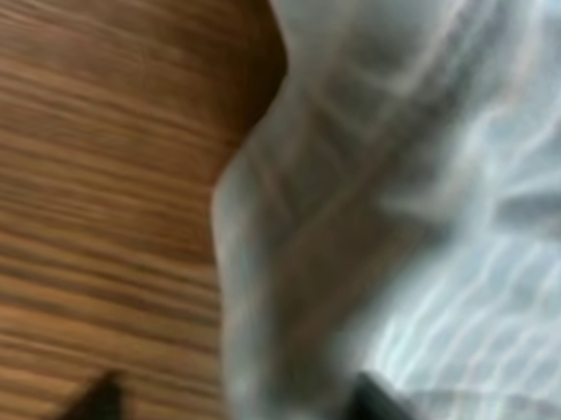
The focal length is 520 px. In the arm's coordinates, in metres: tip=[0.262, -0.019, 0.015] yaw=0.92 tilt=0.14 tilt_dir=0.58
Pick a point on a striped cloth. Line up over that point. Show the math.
Striped cloth: at (484, 204)
Going straight down, the gripper lands at: (222, 303)
Error right in the image ≈ 0.057 m
Error up in the image ≈ 0.022 m
Image right, in the arm's axes = (cos(yaw), sin(yaw)) = (cos(0.92), sin(0.92)) = (0.606, 0.796)
Image up, in the arm's axes = (-sin(yaw), cos(yaw)) = (-0.796, 0.606)
Move = error right × image right + error up × image up = 0.057 × (0.606, 0.796) + 0.022 × (-0.796, 0.606) = (0.017, 0.059) m
Goal = tip + move = (0.262, -0.019) + (0.017, 0.059) = (0.279, 0.040) m
Distance to move = √(0.017² + 0.059²) = 0.061 m
Lined up before the move (within 0.02 m)? 0.061 ≥ 0.02, so no
